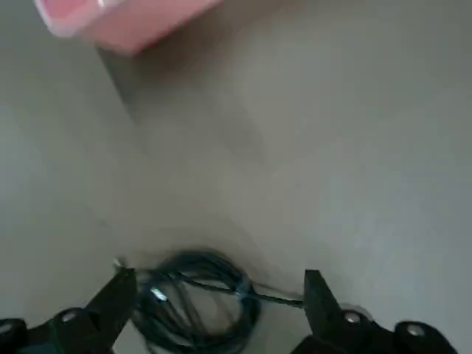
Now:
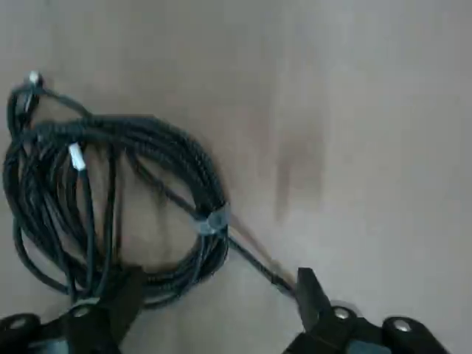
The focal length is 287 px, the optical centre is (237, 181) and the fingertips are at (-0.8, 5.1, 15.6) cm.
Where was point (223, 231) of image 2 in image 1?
[250, 292]
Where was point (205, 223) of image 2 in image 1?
[237, 293]
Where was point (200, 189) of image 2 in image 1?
[228, 279]
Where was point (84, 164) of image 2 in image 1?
[163, 295]
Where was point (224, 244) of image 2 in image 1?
[255, 299]
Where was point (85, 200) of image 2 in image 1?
[173, 312]
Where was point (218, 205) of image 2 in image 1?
[238, 280]
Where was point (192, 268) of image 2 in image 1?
[245, 320]
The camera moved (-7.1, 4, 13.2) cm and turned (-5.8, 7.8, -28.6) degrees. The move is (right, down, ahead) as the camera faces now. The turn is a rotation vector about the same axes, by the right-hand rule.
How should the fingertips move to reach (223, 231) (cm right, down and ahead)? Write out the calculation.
Same point in image 1: (250, 292)
Lens distortion: small
With the camera's turn undone = (250, 292) rotated by (5.8, -7.8, 28.6) degrees = (166, 246)
Disparity in x = 166 - 223 = -57 px
Pixels from centre = 166 - 237 = -71 px
Depth = (focal length * move right - pixels from centre * move ahead) / disparity = (287 * (-7.1) - (-71) * 13.2) / (-57) = (-2037.7 - (-937.2)) / (-57) = -1100.5 / (-57) = 19.3 cm
Right of the camera = (x - centre x) * depth / focal length = (223 - 237) * 19.3 / 287 = -0.9 cm
Down from the camera = (y - centre y) * depth / focal length = (231 - 181) * 19.3 / 287 = 3.4 cm
Offset = (right, down, depth) - fingertips = (-0.9, 3.4, 19.3) - (-0.8, 5.1, 15.6) = (-0.1, -1.7, 3.7) cm
Is that point where the fingertips would close? no
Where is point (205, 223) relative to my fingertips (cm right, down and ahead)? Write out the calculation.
Same point in image 1: (237, 293)
Lens distortion: small
With the camera's turn undone = (237, 293) rotated by (5.8, -7.8, 28.6) degrees = (154, 241)
Disparity in x = 154 - 205 = -51 px
Pixels from centre = 154 - 237 = -83 px
Depth = (focal length * move right - pixels from centre * move ahead) / disparity = (287 * (-7.1) - (-83) * 13.2) / (-51) = (-2037.7 - (-1095.6)) / (-51) = -942.1 / (-51) = 18.5 cm
Right of the camera = (x - centre x) * depth / focal length = (205 - 237) * 18.5 / 287 = -2.1 cm
Down from the camera = (y - centre y) * depth / focal length = (223 - 181) * 18.5 / 287 = 2.7 cm
Offset = (right, down, depth) - fingertips = (-2.1, 2.7, 18.5) - (-0.8, 5.1, 15.6) = (-1.3, -2.4, 2.9) cm
Is that point where the fingertips would close? no
